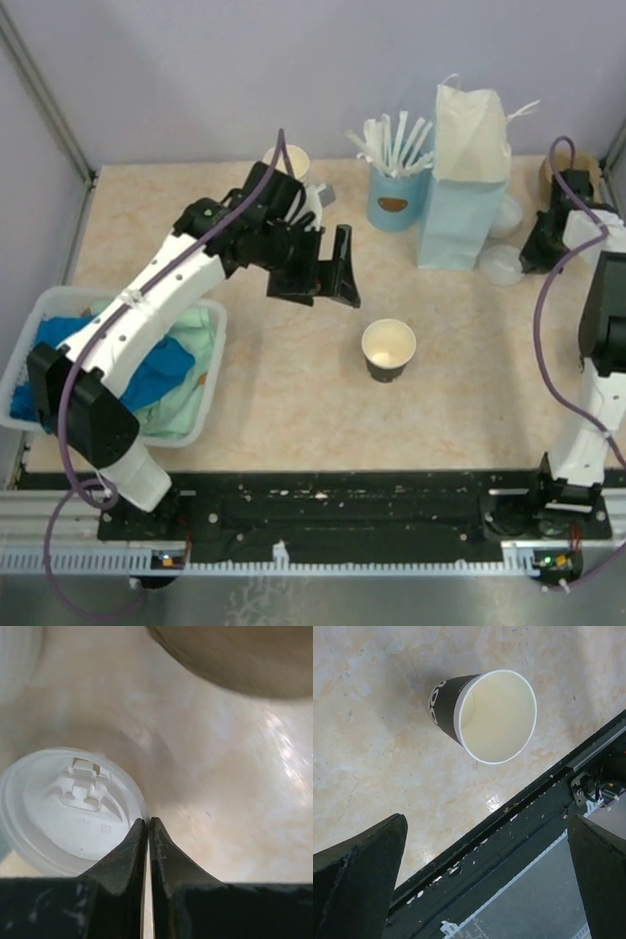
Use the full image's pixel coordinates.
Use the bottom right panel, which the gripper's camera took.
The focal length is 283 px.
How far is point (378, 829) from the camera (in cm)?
11.7
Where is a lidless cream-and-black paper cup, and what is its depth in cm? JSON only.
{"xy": [485, 714], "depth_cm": 34.7}
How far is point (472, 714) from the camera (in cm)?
36.7
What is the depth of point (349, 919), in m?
0.087
